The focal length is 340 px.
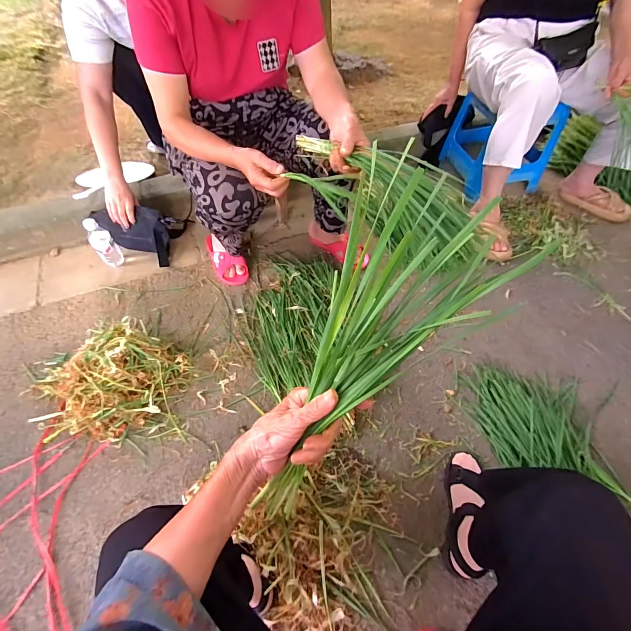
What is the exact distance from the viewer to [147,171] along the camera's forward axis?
134.0cm

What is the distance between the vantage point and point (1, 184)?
1.277m

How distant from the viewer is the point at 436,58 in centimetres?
202.3

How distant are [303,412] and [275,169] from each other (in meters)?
0.501

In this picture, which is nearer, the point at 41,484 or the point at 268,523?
the point at 268,523

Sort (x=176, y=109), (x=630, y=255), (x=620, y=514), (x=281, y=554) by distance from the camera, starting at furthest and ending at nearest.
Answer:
1. (x=630, y=255)
2. (x=176, y=109)
3. (x=281, y=554)
4. (x=620, y=514)

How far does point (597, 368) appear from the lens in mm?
938

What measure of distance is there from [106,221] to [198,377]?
0.596m

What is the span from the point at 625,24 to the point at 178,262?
143.6 centimetres

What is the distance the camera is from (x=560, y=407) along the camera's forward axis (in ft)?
2.793

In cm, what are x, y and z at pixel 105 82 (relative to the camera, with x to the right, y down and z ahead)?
(-63.6, -70.6, 103.6)

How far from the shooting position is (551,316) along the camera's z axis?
1033 millimetres

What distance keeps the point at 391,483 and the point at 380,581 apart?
0.592ft

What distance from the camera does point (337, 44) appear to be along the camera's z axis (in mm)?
2192

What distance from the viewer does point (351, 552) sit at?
2.255 ft

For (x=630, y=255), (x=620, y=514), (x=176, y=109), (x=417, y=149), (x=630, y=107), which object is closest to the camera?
(x=620, y=514)

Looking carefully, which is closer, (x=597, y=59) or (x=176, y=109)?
(x=176, y=109)

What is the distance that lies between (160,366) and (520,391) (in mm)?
914

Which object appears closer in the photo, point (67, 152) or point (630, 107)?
point (630, 107)

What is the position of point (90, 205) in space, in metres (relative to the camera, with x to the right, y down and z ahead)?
(-0.754, -0.371, 1.149)

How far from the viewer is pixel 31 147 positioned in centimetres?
144.3

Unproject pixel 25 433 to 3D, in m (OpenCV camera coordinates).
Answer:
(-0.721, 0.293, 0.852)

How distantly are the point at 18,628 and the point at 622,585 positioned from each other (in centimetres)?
95.2
